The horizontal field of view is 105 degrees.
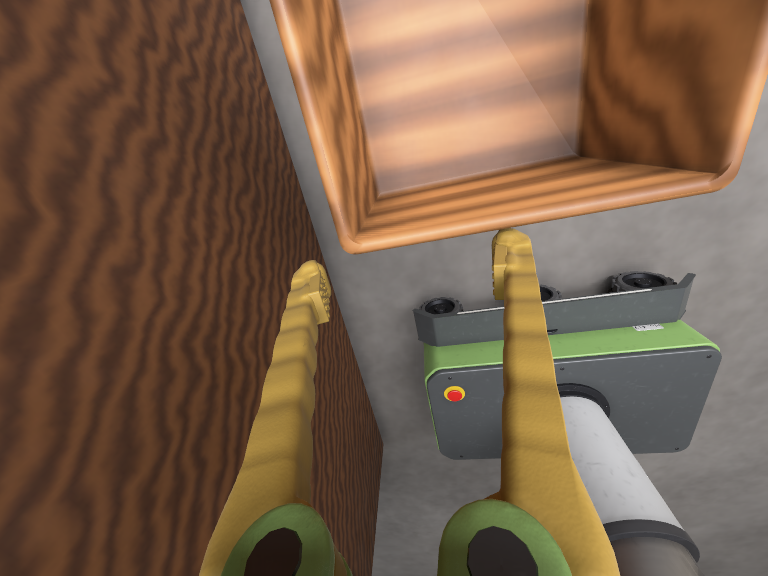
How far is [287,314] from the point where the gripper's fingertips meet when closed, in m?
0.07

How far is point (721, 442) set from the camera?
1.00 metres

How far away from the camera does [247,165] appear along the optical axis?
0.51m

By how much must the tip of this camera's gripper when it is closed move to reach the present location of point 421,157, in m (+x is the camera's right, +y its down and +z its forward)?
(0.018, -0.094, 0.070)

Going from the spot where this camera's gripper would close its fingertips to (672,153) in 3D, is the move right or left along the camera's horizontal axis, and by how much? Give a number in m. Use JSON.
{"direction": "right", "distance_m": 0.132}

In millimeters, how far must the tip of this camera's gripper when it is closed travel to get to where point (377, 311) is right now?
712

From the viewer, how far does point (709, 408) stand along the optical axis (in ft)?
3.09

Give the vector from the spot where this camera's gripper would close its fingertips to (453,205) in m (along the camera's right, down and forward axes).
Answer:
(0.029, -0.036, 0.004)

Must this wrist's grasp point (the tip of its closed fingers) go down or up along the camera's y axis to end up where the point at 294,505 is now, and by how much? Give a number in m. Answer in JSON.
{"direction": "down", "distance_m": 0.054}

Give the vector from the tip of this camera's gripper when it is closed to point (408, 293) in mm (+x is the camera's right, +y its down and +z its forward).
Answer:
(57, 30, 670)

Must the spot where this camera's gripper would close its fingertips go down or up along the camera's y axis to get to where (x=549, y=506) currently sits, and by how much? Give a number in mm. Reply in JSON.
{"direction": "down", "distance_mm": 50}

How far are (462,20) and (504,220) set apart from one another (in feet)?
0.53

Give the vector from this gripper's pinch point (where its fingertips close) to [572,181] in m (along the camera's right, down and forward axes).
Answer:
(0.094, -0.047, -0.005)

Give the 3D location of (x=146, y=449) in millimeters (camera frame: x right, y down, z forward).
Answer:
(-221, 150, 273)

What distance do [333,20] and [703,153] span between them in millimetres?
214

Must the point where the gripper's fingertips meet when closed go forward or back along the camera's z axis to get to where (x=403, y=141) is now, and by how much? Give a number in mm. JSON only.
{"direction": "forward", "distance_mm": 66}

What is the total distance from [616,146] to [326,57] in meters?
0.18

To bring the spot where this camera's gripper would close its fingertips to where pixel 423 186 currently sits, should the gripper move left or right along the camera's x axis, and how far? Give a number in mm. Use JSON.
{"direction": "right", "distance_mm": 21}

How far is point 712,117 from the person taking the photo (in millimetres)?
125

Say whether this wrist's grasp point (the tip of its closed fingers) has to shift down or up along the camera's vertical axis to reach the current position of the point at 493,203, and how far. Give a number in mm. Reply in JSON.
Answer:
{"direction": "up", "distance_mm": 32}
